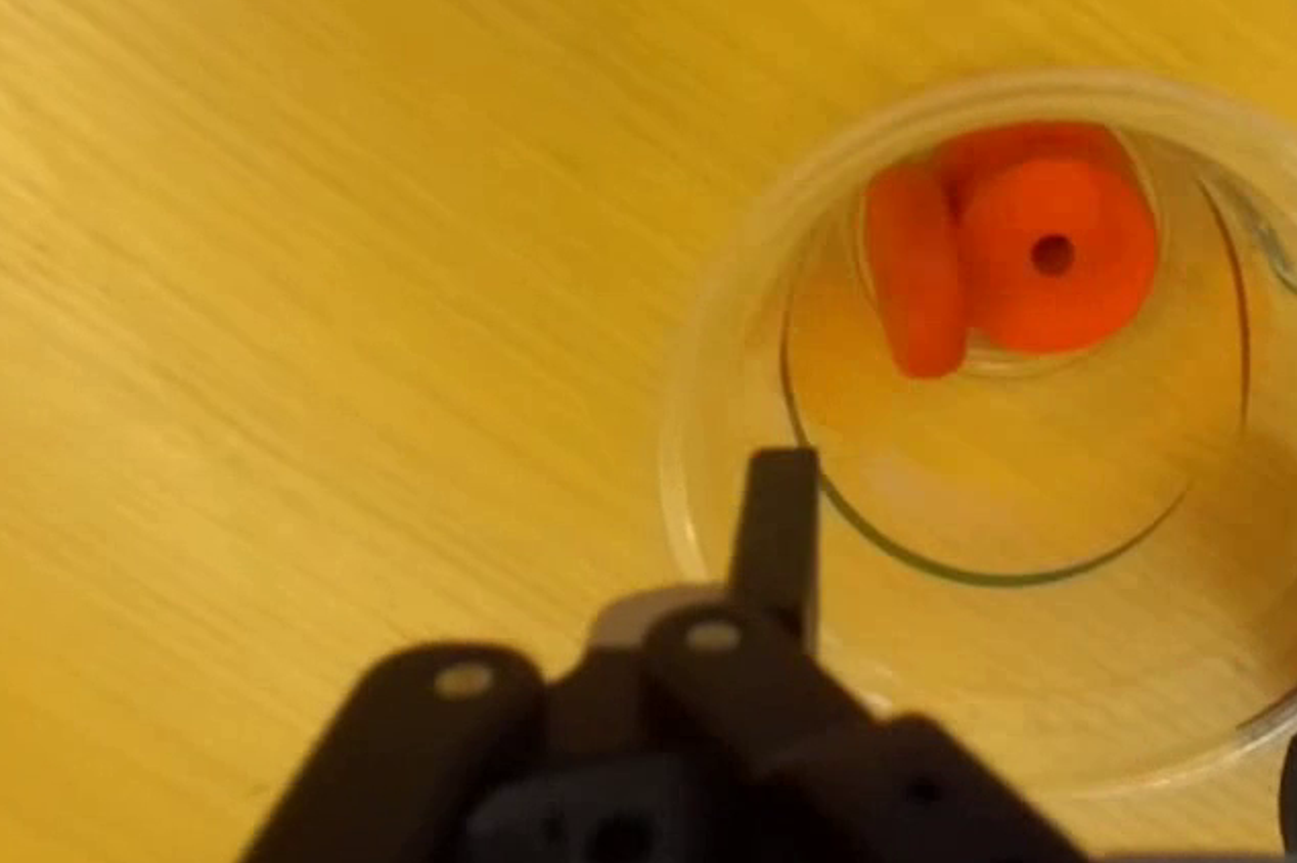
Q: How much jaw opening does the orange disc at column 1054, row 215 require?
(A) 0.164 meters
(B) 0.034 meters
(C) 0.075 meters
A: B
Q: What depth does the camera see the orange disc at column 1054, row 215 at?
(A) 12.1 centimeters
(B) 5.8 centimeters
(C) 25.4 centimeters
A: C
